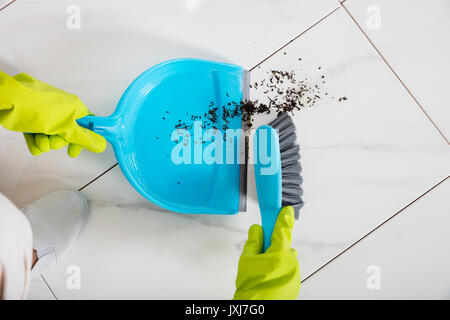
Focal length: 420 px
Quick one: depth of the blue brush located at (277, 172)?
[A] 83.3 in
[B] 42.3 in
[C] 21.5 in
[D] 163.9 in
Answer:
C
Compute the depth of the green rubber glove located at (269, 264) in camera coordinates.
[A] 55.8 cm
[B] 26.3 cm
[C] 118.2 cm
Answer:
A
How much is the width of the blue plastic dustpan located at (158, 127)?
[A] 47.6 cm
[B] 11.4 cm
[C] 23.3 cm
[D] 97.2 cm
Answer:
C
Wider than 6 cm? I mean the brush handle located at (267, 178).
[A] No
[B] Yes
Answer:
A
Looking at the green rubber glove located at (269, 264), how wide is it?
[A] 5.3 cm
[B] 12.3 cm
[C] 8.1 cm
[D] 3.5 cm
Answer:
C
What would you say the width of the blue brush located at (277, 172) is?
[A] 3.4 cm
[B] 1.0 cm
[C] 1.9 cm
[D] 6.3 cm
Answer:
D
